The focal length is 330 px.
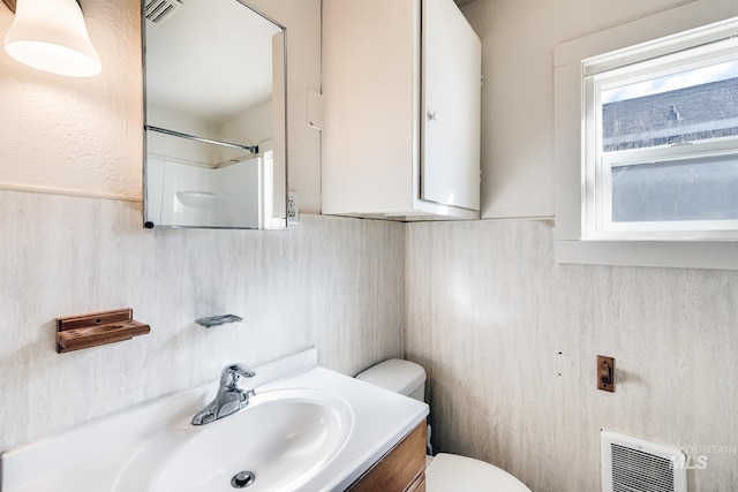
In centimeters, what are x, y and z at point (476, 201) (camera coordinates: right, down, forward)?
(46, -19, 139)

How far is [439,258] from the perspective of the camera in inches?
62.2

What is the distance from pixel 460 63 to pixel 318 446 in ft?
4.41

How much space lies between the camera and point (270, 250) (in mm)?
1053

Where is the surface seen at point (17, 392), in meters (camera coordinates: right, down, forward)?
(-0.67, 0.28, 0.62)

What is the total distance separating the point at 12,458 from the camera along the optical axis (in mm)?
600

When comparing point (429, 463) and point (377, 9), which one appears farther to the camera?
point (429, 463)

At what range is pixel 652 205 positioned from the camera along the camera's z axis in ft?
3.92

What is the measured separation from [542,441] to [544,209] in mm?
941

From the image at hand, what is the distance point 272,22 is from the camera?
41.6 inches

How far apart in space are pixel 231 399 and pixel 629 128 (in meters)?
1.62

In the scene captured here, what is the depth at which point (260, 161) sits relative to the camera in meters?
1.03

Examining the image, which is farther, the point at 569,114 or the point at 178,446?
the point at 569,114

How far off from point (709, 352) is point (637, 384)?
0.76 ft

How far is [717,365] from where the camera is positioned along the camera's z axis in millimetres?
1038

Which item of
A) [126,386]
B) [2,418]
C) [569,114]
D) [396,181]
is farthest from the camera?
[569,114]

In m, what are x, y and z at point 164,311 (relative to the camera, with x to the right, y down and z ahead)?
(-0.51, 0.16, 0.82)

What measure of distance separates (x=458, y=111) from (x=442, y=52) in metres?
0.21

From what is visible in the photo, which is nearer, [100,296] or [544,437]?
[100,296]

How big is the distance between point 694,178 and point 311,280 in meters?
1.37

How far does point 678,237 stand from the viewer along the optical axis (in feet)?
3.59

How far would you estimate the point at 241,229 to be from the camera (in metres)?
0.97

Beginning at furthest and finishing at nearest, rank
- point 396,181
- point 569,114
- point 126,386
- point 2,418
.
point 569,114, point 396,181, point 126,386, point 2,418
